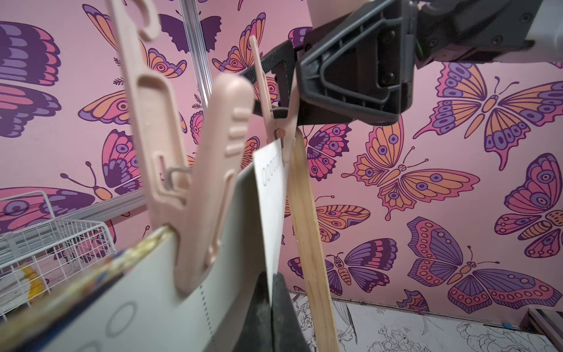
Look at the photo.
Question: Estimate the camera's range to pixel x=363, y=280. Use cm. Number only.
Answer: 57.1

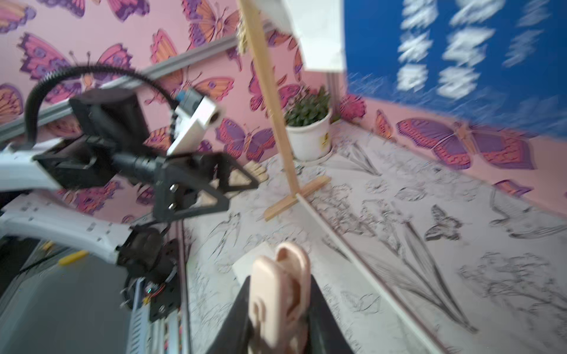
Question: Estimate the camera's range to pixel x=263, y=183. Use cm. Number only.
Answer: 68.8

